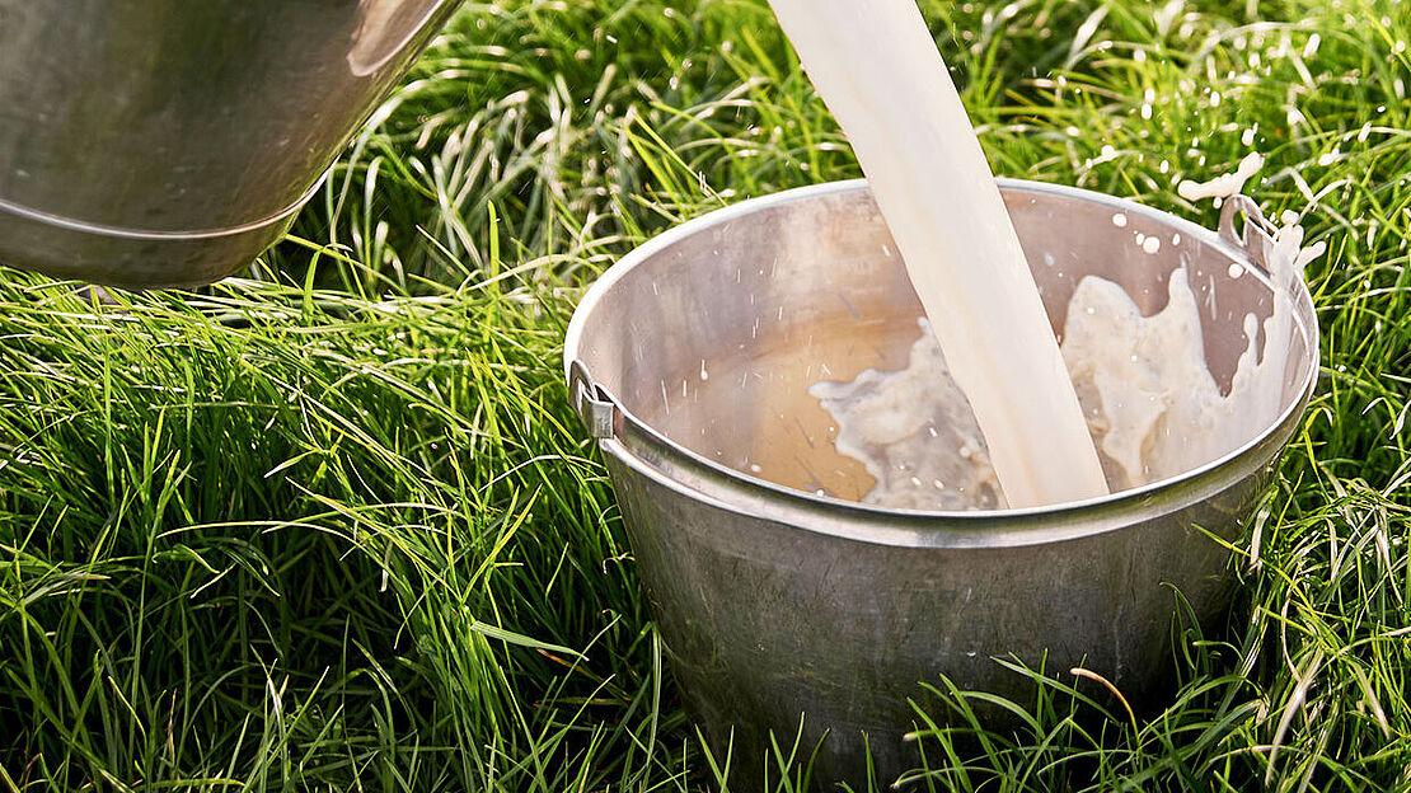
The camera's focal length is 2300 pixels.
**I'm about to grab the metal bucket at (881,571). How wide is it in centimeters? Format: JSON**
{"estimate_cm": 27.2}

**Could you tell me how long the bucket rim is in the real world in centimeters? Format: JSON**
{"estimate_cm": 27.8}

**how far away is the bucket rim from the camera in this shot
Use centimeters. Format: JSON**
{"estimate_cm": 87.4}

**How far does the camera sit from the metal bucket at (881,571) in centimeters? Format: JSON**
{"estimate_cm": 89.3}

